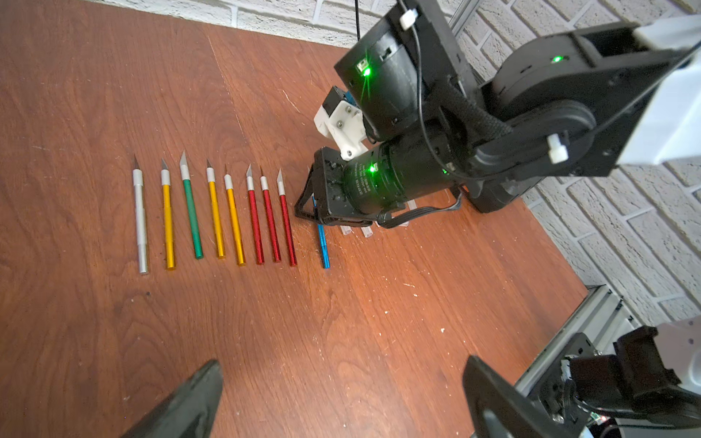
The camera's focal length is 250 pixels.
camera range to the spot at pixel (609, 83)	133 millimetres
camera depth of the spot at pixel (63, 119)	281 millimetres
camera-to-spot at pixel (490, 248) distance	466 millimetres
which farther the spot at pixel (164, 56) or the spot at pixel (313, 367)	the spot at pixel (164, 56)
the spot at pixel (178, 80) distance from lens	367 millimetres
